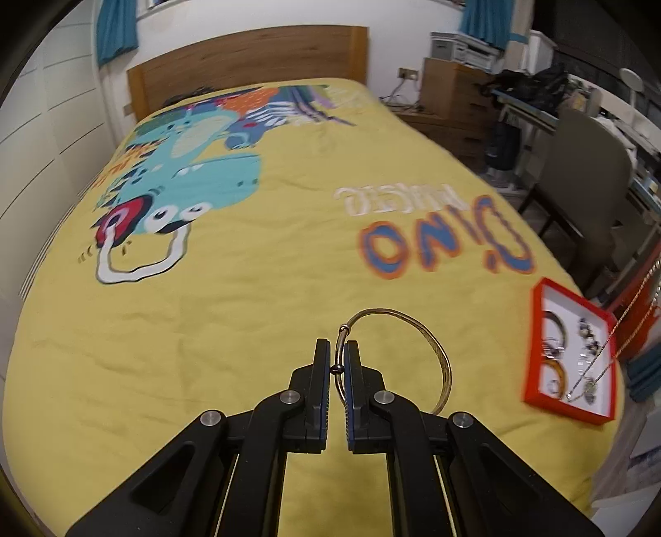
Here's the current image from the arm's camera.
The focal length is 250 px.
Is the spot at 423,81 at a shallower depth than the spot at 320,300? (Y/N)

N

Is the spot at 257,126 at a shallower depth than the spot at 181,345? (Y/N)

N

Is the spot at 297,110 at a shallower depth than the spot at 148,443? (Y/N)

N

